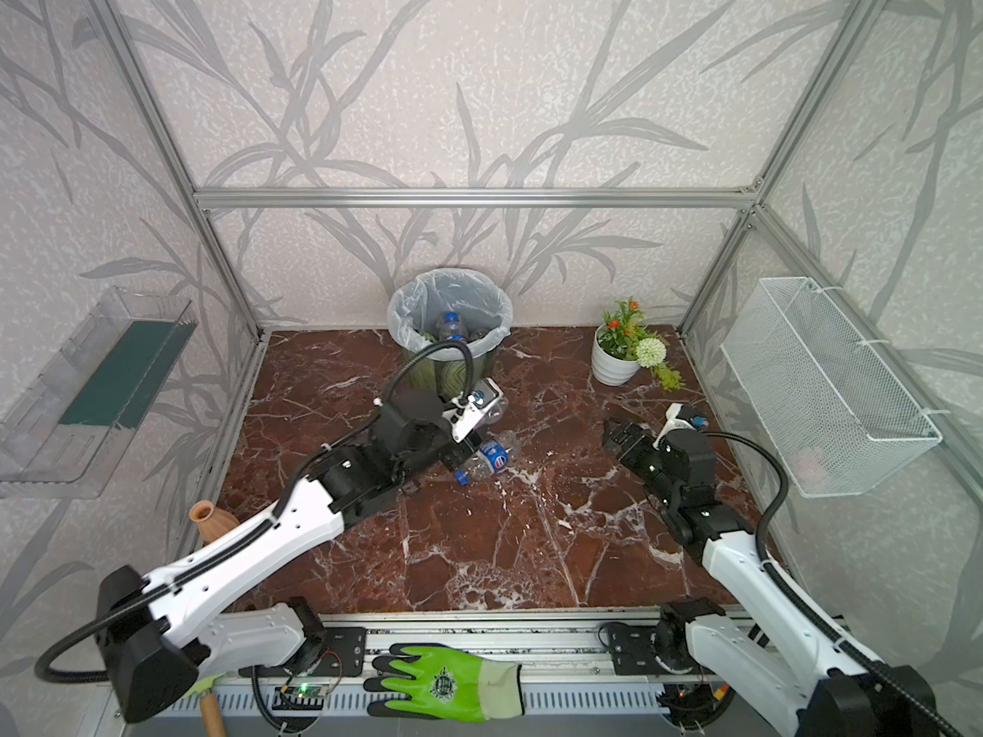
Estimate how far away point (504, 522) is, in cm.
89.7
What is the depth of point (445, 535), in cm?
88.2
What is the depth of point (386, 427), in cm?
51.7
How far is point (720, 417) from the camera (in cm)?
111.0
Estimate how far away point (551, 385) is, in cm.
111.5
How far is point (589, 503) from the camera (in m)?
0.922
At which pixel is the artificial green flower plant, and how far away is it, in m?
(625, 331), 1.009 m
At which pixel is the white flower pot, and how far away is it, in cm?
(611, 370), 105.3 cm
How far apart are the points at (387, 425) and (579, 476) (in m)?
0.581
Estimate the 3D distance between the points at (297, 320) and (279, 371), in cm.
17.4
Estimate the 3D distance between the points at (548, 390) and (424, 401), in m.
0.628
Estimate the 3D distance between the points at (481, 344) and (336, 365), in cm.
47.5
